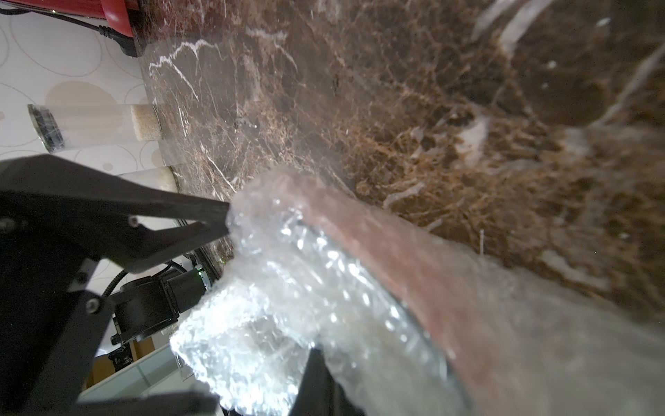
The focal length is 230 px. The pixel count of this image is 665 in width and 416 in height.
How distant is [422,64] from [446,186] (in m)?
0.043

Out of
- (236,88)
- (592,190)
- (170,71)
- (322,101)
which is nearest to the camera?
(592,190)

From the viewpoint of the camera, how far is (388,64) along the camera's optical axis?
0.094m

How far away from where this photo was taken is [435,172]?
0.301 feet

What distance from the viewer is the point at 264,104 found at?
166 mm

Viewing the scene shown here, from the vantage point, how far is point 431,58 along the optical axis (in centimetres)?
8.2

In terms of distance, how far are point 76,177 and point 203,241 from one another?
0.053 m

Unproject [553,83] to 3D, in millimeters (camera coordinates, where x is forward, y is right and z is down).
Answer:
(63, 60, -31)

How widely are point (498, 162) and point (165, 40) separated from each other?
1.245 feet

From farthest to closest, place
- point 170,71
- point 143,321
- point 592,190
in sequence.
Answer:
point 143,321
point 170,71
point 592,190

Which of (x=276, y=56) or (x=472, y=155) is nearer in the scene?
(x=472, y=155)

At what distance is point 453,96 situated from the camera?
8.0cm

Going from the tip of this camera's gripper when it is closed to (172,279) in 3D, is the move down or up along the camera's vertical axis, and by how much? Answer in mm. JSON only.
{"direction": "down", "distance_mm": 73}

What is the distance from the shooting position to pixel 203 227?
116mm

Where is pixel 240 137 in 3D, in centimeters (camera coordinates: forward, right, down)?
(20.7, -8.0, -5.7)

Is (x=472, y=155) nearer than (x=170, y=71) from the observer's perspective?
Yes

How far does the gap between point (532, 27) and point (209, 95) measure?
25.0 cm

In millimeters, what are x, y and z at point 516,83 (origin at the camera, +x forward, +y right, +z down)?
(68, 54, -33)

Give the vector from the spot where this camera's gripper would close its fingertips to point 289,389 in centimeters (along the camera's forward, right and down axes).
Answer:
(0.9, -2.0, 2.6)

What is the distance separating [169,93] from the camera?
334 mm

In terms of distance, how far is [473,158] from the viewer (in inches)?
3.18

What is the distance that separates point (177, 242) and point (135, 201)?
0.031m

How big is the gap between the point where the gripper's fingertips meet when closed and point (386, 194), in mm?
64

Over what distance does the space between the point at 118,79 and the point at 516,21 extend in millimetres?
653

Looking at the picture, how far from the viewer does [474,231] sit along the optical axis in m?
0.087

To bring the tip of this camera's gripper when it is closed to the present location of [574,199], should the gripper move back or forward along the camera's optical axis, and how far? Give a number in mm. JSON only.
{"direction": "back", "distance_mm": 30}

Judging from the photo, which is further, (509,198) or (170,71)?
(170,71)
